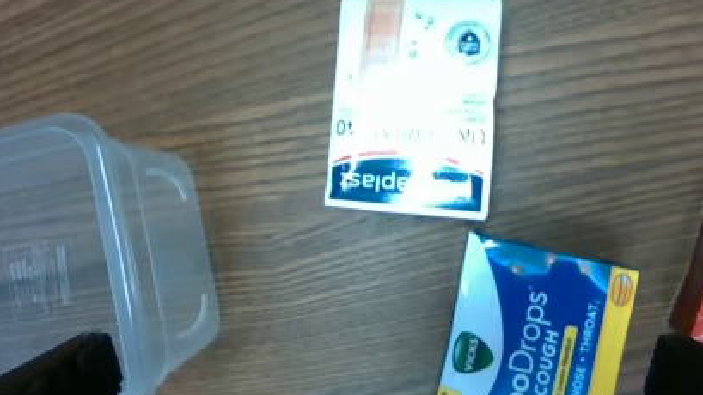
1. depth from camera for the point at (128,236)
Measure in centimetres. Answer in JSON.
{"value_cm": 22.3}
2. Which is further off, the point at (693,349) or the point at (250,78)? Answer in JSON.
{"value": "point at (250,78)"}
3. Estimate how far from the lens the point at (191,35) is. Measure in centimetres. Answer in JSON.
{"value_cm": 33.0}
4. For this image, is the point at (643,170) less than 40 centimetres away from the camera? Answer in JSON.
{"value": true}
5. the point at (195,205) or the point at (97,162) nearer to camera
Answer in JSON.
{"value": "point at (97,162)"}
6. need distance the point at (195,205) to the point at (693,349)
Measure in centimetres. Answer in JSON.
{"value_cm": 27.8}
7. Roughly how far is the point at (128,236) from the point at (191,35) in the actual scene, in centimetres? Answer in JSON.
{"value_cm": 15.5}
